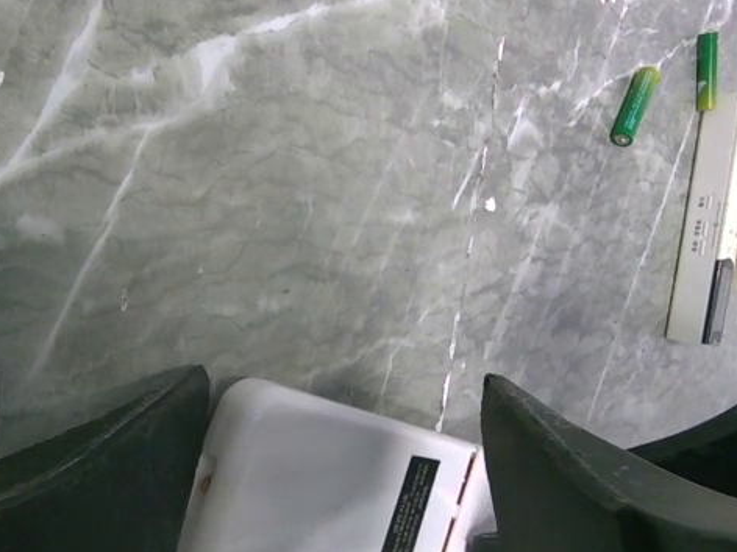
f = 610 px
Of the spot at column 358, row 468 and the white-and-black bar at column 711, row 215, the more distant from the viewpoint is the white-and-black bar at column 711, row 215.
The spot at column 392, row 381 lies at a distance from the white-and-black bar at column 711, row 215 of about 26.4 centimetres.
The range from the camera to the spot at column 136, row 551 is 10.6 centimetres.
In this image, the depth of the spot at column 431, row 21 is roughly 20.1 centimetres.
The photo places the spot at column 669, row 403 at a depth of 39.4 centimetres.
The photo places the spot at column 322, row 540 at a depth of 16.1 centimetres.
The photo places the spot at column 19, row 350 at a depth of 12.2 centimetres.
